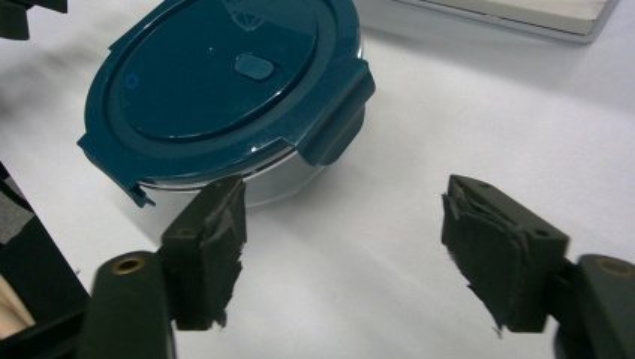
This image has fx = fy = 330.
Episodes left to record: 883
[request] What's the distance from my viewpoint to the spot at <535, 319>? No need to be exact. Don't use digits.
[reply] Three inches
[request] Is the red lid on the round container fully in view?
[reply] The lid is dark teal blue, not red, and its top edge is cut off by the frame.
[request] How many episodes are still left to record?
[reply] 883 episodes
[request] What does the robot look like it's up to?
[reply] Possibly approaching an object to grasp it
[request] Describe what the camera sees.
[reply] Two black gripper fingers are open over a white surface, with a round, clip-lidded food container at the upper left and part of a pale object at the top right.
[request] What distance separates the container seen at <225, 83> from the camera? No need to be exact. Don't use digits.
[reply] Six inches
